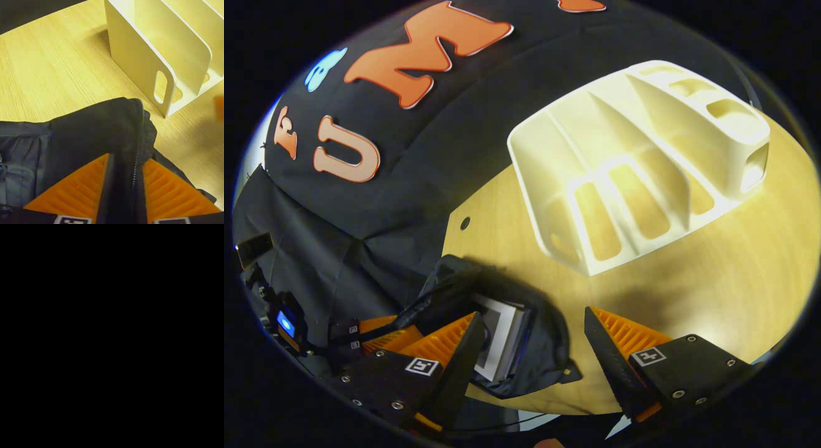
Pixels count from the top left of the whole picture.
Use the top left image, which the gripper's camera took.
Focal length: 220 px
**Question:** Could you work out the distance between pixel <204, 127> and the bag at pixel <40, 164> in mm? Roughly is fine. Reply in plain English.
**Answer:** Going straight from pixel <204, 127> to the bag at pixel <40, 164> covers 309 mm.

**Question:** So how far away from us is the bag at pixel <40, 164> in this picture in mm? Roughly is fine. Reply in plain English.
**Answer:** Relative to the camera, the bag at pixel <40, 164> sits at a depth of 321 mm.

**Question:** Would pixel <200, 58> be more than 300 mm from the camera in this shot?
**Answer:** yes

